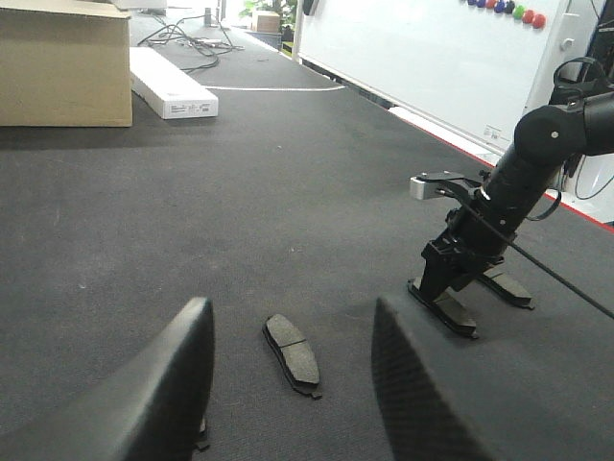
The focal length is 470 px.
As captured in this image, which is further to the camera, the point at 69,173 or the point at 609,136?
the point at 69,173

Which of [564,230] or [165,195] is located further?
[564,230]

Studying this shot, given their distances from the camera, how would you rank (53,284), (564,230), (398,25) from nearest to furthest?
(53,284)
(564,230)
(398,25)

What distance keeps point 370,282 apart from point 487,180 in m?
0.207

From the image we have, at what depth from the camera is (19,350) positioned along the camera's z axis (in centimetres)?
46.6

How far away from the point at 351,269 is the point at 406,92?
920mm

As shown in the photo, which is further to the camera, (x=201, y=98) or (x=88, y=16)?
(x=201, y=98)

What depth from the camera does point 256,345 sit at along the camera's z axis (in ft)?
1.675

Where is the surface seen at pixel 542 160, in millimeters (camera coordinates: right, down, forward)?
(240, -49, 460)

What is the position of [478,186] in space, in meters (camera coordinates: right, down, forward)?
(0.215, -0.028, 0.554)

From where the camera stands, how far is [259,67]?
1.771 metres

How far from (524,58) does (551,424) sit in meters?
0.865

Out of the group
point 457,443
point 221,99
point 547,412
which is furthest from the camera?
point 221,99

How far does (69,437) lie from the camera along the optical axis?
0.227 feet

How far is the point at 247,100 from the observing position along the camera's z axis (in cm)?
135.5

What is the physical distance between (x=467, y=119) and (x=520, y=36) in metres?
0.231

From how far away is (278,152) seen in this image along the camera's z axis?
3.373ft

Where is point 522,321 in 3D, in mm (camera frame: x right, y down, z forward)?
(292, 141, 610)

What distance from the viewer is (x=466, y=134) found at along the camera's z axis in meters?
1.225

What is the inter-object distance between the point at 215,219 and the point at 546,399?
48.9cm

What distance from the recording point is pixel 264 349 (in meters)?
0.508

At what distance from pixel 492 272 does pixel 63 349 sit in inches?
21.75

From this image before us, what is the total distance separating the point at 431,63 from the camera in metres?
1.322
